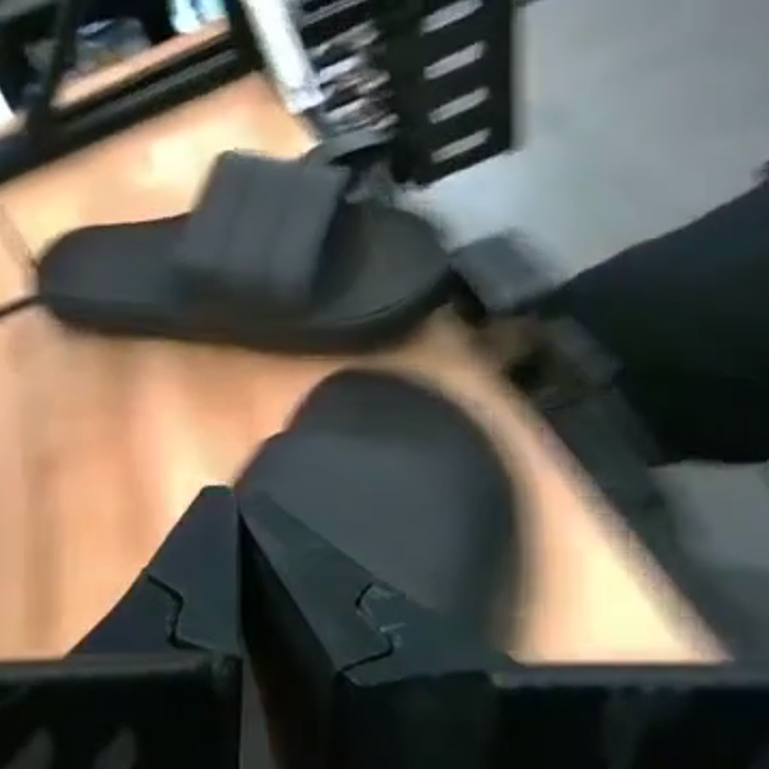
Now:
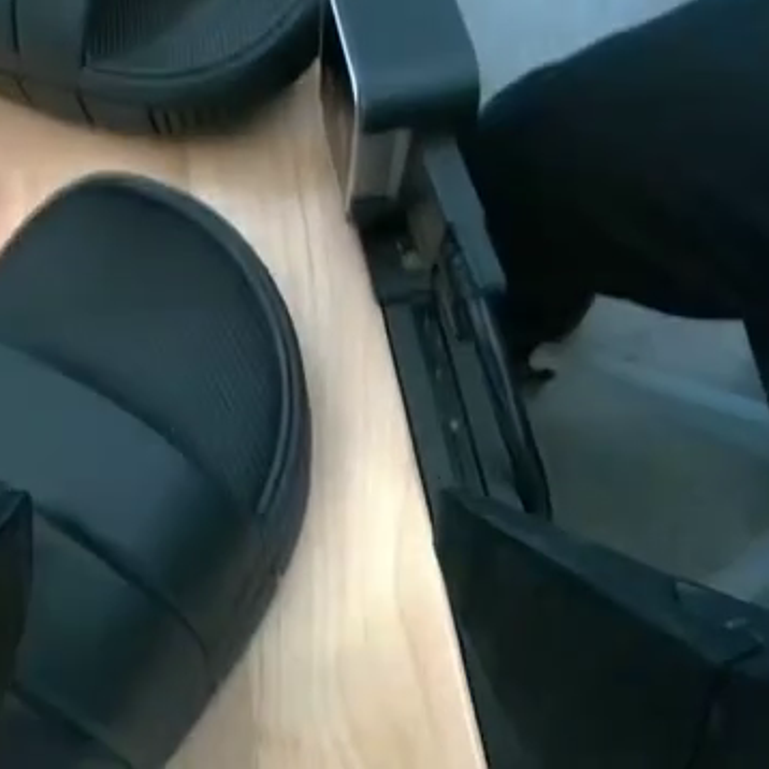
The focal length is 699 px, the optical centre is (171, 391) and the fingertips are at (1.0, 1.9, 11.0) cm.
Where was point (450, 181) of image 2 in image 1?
[568, 335]
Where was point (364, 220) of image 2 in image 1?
[513, 368]
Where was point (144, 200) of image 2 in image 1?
[374, 378]
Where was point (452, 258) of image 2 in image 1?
[580, 377]
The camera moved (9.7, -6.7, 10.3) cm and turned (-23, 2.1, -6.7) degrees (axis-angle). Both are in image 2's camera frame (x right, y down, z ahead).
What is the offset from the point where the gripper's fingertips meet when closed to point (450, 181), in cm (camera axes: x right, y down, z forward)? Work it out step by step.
Same point in image 1: (568, 335)
Lens distortion: small
Without the rotation = (568, 335) rotated by (23, -2.1, 6.7) degrees = (596, 84)
Disparity in x = 596 - 450 = 146 px
Pixels from centre = 596 - 171 = 425 px
Depth = (focal length × move right - pixels from centre × move ahead) / disparity = (699 × 9.7 - 425 × 10.3) / 146 = (6780.3 - 4377.5) / 146 = 2402.8 / 146 = 16.5 cm
Right of the camera = (x - centre x) × depth / focal length = (450 - 171) × 16.5 / 699 = 6.6 cm
Down from the camera = (y - centre y) × depth / focal length = (181 - 391) × 16.5 / 699 = -5.0 cm
From the fingertips = (right, down, depth) - fingertips = (6.6, -5.0, 16.5) - (1.0, 1.9, 11.0) = (5.6, -6.9, 5.5) cm
Between the fingers? no
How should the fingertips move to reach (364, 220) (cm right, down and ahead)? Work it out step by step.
Same point in image 1: (513, 368)
Lens distortion: small
Without the rotation = (513, 368) rotated by (23, -2.1, 6.7) degrees = (527, 115)
Disparity in x = 527 - 364 = 163 px
Pixels from centre = 527 - 171 = 356 px
Depth = (focal length × move right - pixels from centre × move ahead) / disparity = (699 × 9.7 - 356 × 10.3) / 163 = (6780.3 - 3666.8) / 163 = 3113.5 / 163 = 19.1 cm
Right of the camera = (x - centre x) × depth / focal length = (364 - 171) × 19.1 / 699 = 5.3 cm
Down from the camera = (y - centre y) × depth / focal length = (220 - 391) × 19.1 / 699 = -4.7 cm
From the fingertips = (right, down, depth) - fingertips = (5.3, -4.7, 19.1) - (1.0, 1.9, 11.0) = (4.3, -6.6, 8.1) cm
Between the fingers? no
